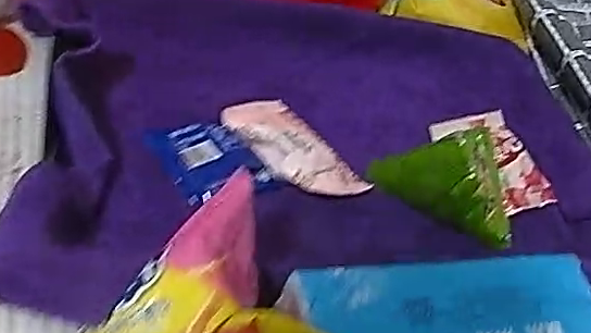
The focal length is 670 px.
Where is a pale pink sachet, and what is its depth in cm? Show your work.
Pixel: (289, 144)
Opposite edges: (242, 103), (337, 196)
Apparent size = sqrt((337 - 242)^2 + (196 - 103)^2) = 133 px
Physical size: about 7.3 cm
Depth = focal length * physical size / apparent size = 670 * 7.3 / 133 = 36.8 cm
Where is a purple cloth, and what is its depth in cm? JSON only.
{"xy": [311, 78], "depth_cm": 41.8}
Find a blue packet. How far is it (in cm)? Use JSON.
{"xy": [186, 155], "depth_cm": 33.4}
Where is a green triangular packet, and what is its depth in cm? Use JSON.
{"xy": [452, 176], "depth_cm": 32.0}
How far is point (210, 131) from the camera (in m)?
0.345
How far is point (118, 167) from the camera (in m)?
0.341
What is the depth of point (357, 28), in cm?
42.7
